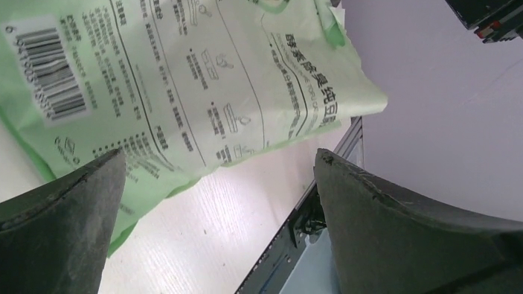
For horizontal centring in the photo, must the bag at (175, 59) travel left or right?

right

Quick check: if the gripper pushes 6 centimetres straight ahead, do the fingertips stop short of the bag at (175, 59)?

Yes.

